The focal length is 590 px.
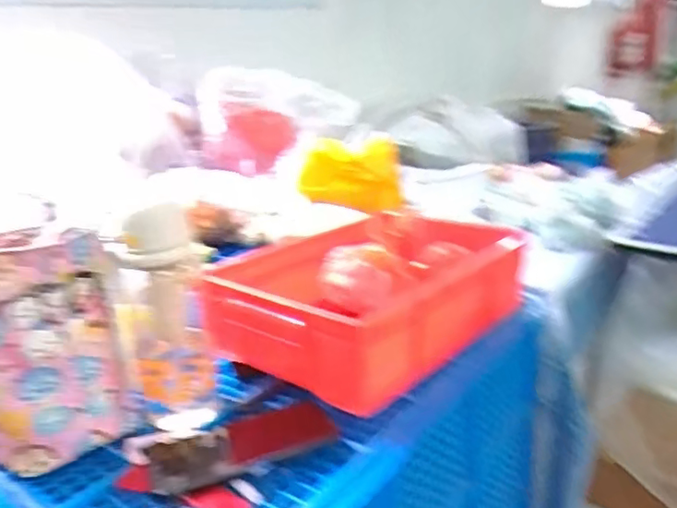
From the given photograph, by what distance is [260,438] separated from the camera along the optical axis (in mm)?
586

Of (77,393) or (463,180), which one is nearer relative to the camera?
(77,393)

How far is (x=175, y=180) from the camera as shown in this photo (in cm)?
111.3

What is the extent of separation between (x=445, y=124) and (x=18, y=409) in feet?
5.083

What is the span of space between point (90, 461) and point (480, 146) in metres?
1.597

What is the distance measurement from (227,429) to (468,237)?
0.379 metres

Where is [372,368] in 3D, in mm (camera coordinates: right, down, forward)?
(32, 110, 566)

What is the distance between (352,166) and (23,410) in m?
0.776

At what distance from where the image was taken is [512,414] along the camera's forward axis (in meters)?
0.788

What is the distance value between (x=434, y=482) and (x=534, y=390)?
28.8 centimetres

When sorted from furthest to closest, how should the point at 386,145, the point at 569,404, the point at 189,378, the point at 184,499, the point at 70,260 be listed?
the point at 386,145 > the point at 569,404 > the point at 189,378 > the point at 70,260 > the point at 184,499

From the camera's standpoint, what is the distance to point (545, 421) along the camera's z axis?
830 mm

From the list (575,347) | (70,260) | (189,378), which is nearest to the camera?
(70,260)

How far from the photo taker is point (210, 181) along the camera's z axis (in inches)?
45.00

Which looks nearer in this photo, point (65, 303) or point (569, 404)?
point (65, 303)

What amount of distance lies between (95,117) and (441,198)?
0.686 metres

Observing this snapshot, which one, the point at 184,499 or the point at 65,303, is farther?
the point at 65,303

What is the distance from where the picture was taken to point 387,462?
523 mm

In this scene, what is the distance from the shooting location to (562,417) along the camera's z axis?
0.820 m

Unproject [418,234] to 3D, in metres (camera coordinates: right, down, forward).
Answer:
(0.101, -0.025, 0.745)

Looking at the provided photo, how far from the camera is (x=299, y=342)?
56.0cm

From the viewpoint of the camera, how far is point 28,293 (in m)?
0.501

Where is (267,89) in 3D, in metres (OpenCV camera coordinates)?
(-0.149, -0.343, 1.225)
